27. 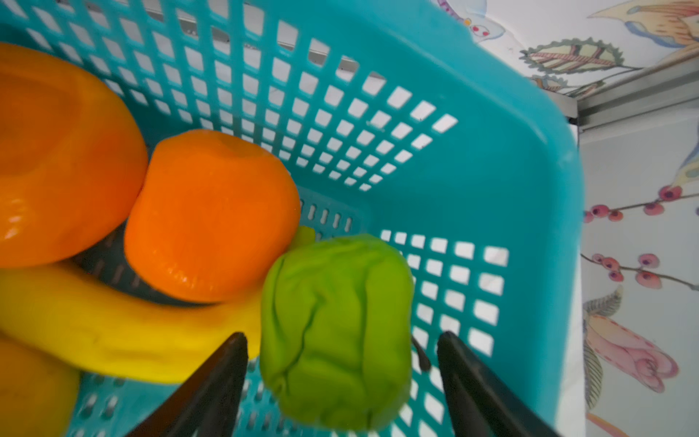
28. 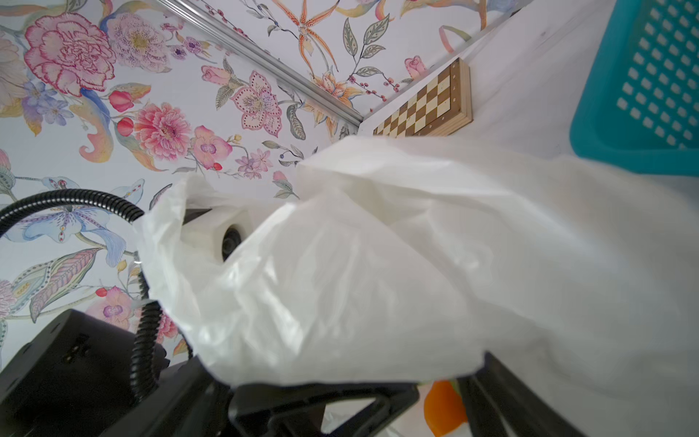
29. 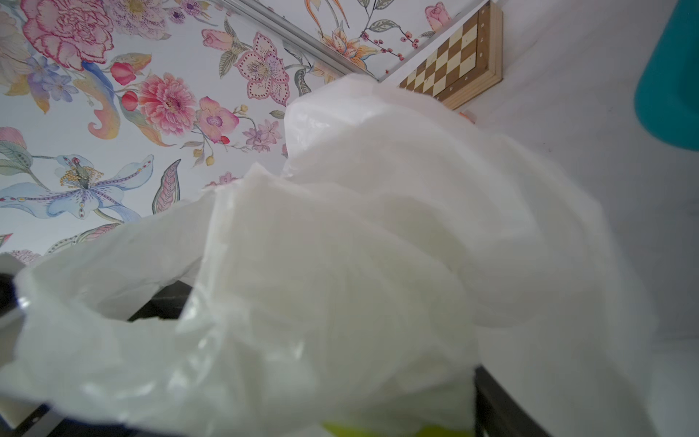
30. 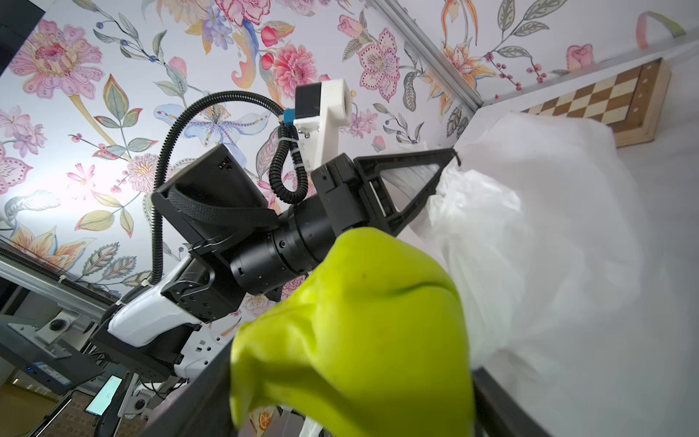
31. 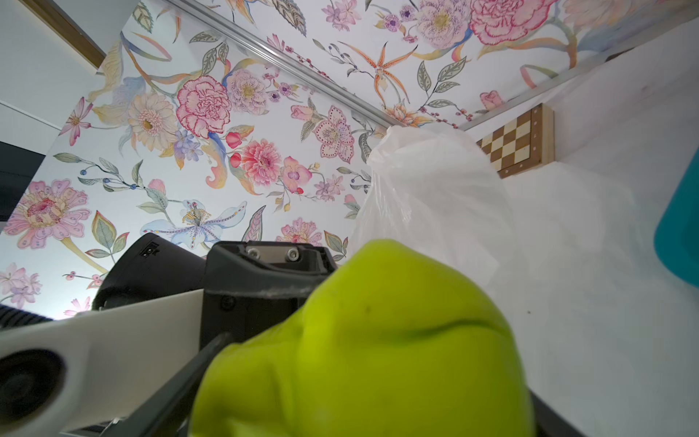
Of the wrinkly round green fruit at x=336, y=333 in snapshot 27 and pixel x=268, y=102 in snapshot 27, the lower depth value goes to the wrinkly round green fruit at x=336, y=333 in snapshot 27.
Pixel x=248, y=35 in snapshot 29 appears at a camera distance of 647 millimeters.
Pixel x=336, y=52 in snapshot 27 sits 79 millimeters from the camera.
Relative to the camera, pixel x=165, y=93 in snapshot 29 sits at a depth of 578 millimeters.
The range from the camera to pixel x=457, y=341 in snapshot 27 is 84 millimeters.
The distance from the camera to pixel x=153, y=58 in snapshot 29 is 567 millimeters.
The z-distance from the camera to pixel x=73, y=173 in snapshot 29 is 518 millimeters.
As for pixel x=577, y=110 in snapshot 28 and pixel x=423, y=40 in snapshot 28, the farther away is pixel x=423, y=40 in snapshot 28.
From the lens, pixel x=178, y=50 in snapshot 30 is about 588 millimeters away.
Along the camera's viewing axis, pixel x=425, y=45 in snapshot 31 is 548 millimeters out.
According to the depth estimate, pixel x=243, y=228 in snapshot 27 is 101 millimeters from the camera.
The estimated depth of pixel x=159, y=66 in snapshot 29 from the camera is 572 millimeters.
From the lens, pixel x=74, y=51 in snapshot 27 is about 102 millimeters away.
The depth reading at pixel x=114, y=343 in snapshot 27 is 102 millimeters.
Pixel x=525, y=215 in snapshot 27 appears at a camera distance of 86 millimeters.
